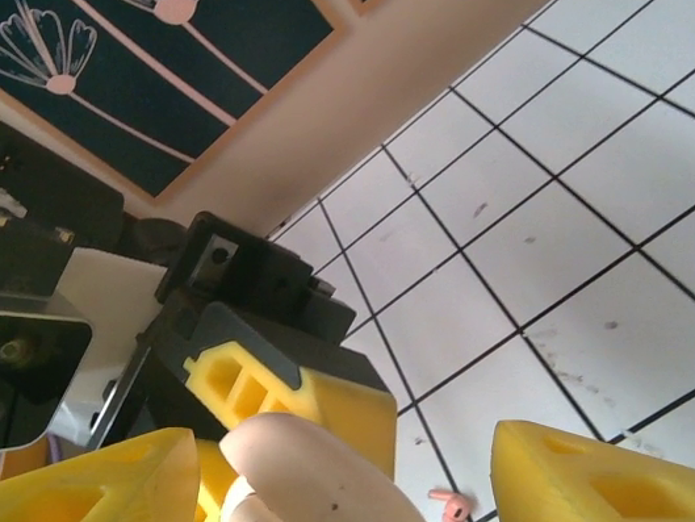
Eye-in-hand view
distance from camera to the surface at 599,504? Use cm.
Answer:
around 6cm
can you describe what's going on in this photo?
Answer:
a camera is looking past yellow gripper fingers at a white tiled surface with dark grid lines and some smudges. there's black and yellow robot-like hardware on the left, with a smooth pale pinkish object in front of it at the bottom. a dark picture with pale flower-like drawings is at the top left, and a small pink item lies on the tiles.
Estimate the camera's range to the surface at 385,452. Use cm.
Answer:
around 13cm
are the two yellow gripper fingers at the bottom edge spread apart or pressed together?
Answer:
they're spread apart with a gap between them.
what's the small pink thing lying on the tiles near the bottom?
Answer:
looks like a pink wireless earbud
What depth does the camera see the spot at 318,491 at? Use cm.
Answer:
around 9cm
